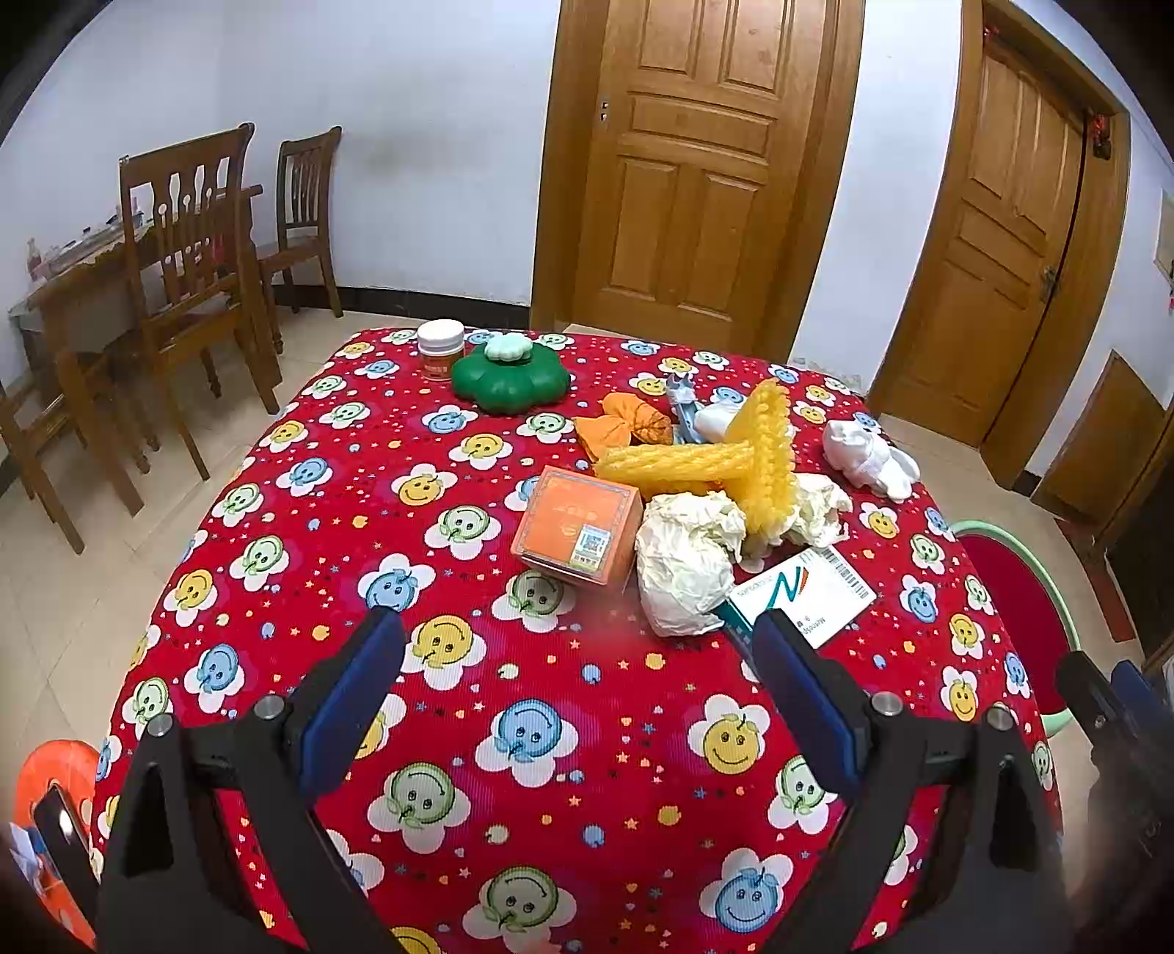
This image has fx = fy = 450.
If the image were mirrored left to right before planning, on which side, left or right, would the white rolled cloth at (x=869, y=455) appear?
left
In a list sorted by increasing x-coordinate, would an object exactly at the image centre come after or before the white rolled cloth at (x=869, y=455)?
before
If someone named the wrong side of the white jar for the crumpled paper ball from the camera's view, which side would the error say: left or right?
left
